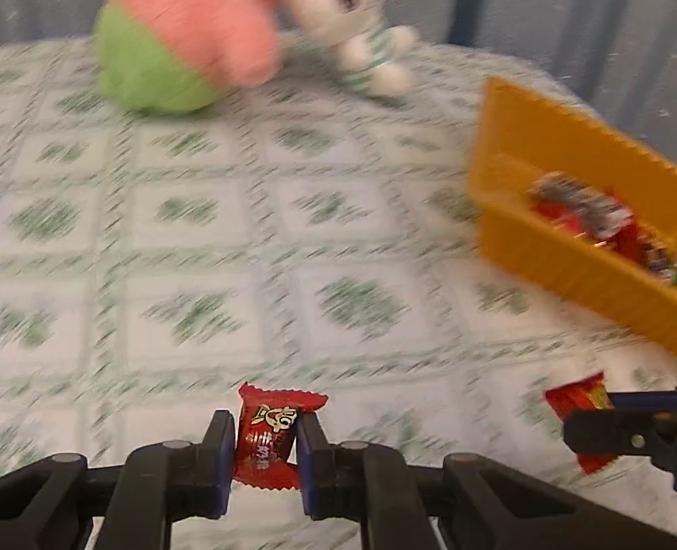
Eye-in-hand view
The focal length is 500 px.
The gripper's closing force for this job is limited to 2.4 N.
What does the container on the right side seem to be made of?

Plastic

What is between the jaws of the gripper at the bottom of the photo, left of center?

A small red wrapped candy

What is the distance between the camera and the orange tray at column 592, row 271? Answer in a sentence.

Its depth is about 30.3 centimeters.

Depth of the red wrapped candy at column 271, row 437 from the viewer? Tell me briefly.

Looks like 14.1 centimeters.

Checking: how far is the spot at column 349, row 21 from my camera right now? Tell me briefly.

About 41.4 centimeters.

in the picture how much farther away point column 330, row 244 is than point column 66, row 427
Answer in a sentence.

Point column 330, row 244 is farther by 11.8 centimeters.

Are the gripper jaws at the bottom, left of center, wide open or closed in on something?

Closed in on something

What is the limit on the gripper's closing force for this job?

The closing force is limited to 2.4 N.

